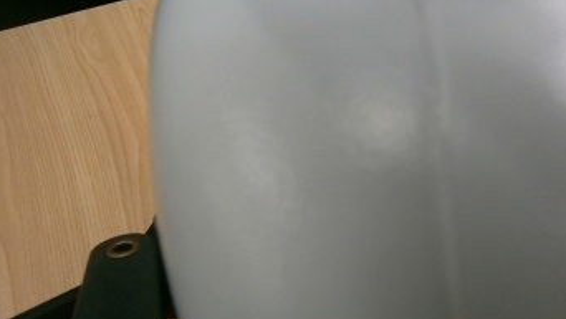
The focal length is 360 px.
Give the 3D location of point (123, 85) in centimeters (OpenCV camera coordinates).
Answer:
(-15.4, -7.2, 34.9)

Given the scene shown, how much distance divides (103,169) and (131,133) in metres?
0.041

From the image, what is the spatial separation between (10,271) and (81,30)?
0.276m

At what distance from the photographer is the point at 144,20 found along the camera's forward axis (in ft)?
1.357

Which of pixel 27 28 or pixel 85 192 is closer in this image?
pixel 85 192

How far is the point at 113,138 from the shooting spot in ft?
1.015

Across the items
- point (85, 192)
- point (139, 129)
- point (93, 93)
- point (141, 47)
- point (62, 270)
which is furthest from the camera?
point (141, 47)

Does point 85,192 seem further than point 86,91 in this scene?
No

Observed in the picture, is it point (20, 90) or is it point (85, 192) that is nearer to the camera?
point (85, 192)

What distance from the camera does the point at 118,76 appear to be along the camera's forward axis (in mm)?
356

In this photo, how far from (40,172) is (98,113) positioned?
7.0 centimetres

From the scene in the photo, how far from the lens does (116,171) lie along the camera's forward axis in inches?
11.35

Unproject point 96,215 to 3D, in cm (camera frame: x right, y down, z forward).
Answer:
(-13.6, 4.1, 26.5)

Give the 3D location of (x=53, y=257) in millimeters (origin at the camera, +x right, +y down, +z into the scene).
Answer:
(-156, 67, 247)

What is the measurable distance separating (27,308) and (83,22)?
31.8 cm

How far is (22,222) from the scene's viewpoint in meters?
0.262

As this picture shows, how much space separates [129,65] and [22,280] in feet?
0.718

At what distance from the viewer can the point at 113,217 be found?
0.865 feet

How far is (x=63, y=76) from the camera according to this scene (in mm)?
357

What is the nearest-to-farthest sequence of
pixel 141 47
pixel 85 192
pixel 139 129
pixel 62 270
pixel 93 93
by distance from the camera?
1. pixel 62 270
2. pixel 85 192
3. pixel 139 129
4. pixel 93 93
5. pixel 141 47

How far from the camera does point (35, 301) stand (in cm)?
22.9

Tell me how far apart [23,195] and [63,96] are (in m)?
0.109

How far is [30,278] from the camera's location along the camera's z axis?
0.238 meters
